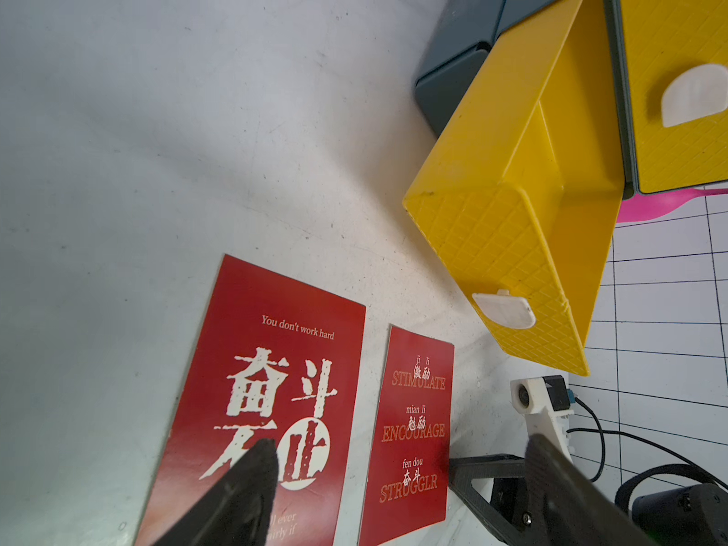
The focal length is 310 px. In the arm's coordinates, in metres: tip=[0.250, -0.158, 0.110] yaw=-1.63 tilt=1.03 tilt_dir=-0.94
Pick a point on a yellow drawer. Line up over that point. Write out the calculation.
Yellow drawer: at (501, 226)
Spot straight below the gripper: (248, 397)
Offset right in the image: about 0.065 m
Offset up in the image: about 0.076 m
Image right, in the arm's axes = (cos(yaw), sin(yaw)) = (cos(-1.63), sin(-1.63)) = (-0.059, -0.998)
Image up, in the arm's axes = (-sin(yaw), cos(yaw)) = (0.998, -0.059)
Move = offset right * image right + offset up * image up = 0.065 * (-0.059, -0.998) + 0.076 * (0.998, -0.059) = (0.072, -0.069) m
Target = tip + move = (0.250, -0.158) + (0.072, -0.069) = (0.322, -0.227) m
Length of the move = sqrt(0.072^2 + (-0.069)^2) = 0.100 m
Lined up before moving (within 0.02 m)? 0.100 >= 0.02, so no
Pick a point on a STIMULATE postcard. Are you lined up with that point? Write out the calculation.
STIMULATE postcard: at (414, 426)
Spot straight below the gripper: (248, 397)
Offset right in the image: about 0.141 m
Offset up in the image: about -0.051 m
Image right, in the arm's axes = (cos(yaw), sin(yaw)) = (cos(-1.63), sin(-1.63)) = (-0.059, -0.998)
Image up, in the arm's axes = (-sin(yaw), cos(yaw)) = (0.998, -0.059)
Move = offset right * image right + offset up * image up = 0.141 * (-0.059, -0.998) + (-0.051) * (0.998, -0.059) = (-0.059, -0.138) m
Target = tip + move = (0.250, -0.158) + (-0.059, -0.138) = (0.191, -0.296) m
Length of the move = sqrt((-0.059)^2 + (-0.138)^2) = 0.150 m
Lined up (within 0.02 m)? 0.150 >= 0.02, so no
